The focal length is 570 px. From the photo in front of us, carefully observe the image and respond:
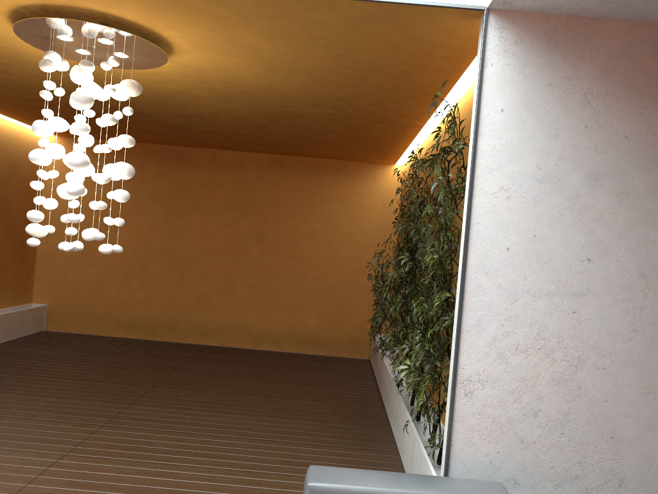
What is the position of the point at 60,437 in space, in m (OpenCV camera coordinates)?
(-2.09, 1.48, 4.44)

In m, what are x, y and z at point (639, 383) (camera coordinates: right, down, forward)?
(1.64, 0.72, 3.01)

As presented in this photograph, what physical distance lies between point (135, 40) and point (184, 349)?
5.30 meters

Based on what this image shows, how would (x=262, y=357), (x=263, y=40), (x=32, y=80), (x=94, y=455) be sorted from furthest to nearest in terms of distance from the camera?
(x=262, y=357) → (x=32, y=80) → (x=94, y=455) → (x=263, y=40)

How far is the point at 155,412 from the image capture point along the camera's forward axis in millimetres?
5250

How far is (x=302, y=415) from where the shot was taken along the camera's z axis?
5.55 metres

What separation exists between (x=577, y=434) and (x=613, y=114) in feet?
5.56

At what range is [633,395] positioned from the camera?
3006 mm

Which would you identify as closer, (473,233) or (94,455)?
(473,233)

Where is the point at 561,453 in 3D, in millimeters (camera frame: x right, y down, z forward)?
(1231, 1088, 3011)

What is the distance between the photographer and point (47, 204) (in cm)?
405

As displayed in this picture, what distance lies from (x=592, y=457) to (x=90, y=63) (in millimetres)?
3811

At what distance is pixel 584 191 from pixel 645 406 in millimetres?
1177

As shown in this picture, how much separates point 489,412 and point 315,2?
2398 mm

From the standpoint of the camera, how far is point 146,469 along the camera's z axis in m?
4.00

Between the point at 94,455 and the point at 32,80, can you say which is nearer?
the point at 94,455

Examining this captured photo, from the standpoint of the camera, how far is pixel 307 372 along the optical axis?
7.45 meters

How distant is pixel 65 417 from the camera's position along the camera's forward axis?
194 inches

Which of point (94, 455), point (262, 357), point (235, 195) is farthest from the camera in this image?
point (235, 195)

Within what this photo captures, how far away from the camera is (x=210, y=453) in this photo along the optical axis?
14.4 ft

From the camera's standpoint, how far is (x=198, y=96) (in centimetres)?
546

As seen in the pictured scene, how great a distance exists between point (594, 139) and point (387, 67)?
64.8 inches

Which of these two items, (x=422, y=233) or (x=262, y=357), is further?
(x=262, y=357)
